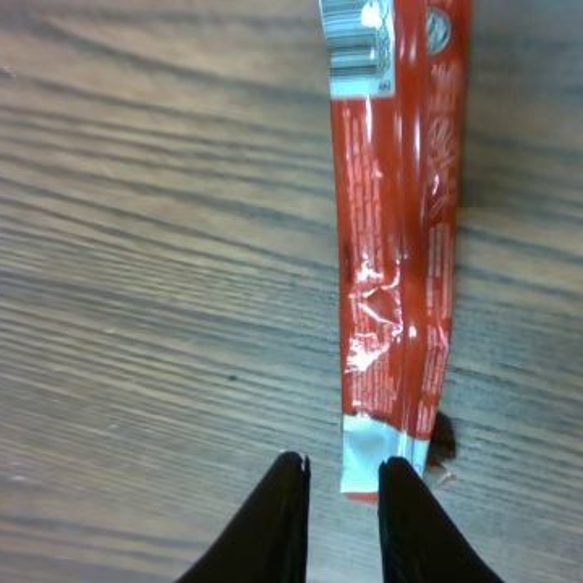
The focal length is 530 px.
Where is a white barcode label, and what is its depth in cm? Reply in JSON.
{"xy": [370, 33], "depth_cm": 10.8}
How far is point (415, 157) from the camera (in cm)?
11.6
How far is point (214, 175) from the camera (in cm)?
13.6
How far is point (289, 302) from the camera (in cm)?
14.6
